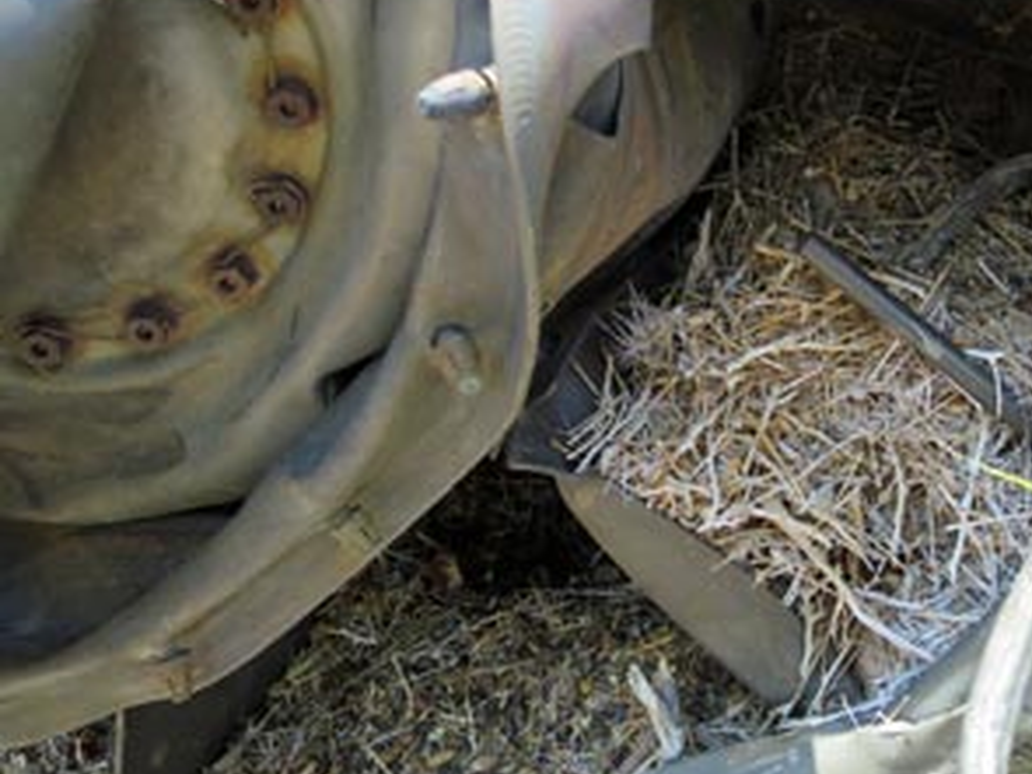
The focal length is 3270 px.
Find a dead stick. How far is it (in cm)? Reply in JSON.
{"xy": [918, 334], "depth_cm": 134.0}
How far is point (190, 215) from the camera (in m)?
1.172
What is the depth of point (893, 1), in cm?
145.8
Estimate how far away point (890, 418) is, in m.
1.324
